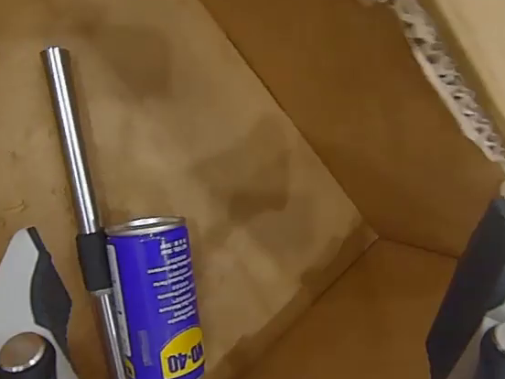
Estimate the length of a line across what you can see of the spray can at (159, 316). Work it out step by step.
True span ~ 3.9 cm
Edge pixels: (121, 322), (198, 312)
Apparent span = sqrt((198 - 121)**2 + (322 - 312)**2) = 78 px
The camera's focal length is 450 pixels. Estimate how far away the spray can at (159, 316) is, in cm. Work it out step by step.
Distance from the camera = focal length * true span / apparent span = 450 * 3.9 / 78 = 22.5 cm
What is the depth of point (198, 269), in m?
0.28
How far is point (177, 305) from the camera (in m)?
0.23
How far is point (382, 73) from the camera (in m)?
0.18
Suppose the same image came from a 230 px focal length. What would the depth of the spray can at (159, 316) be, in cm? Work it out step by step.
Distance from the camera = focal length * true span / apparent span = 230 * 3.9 / 78 = 11.5 cm
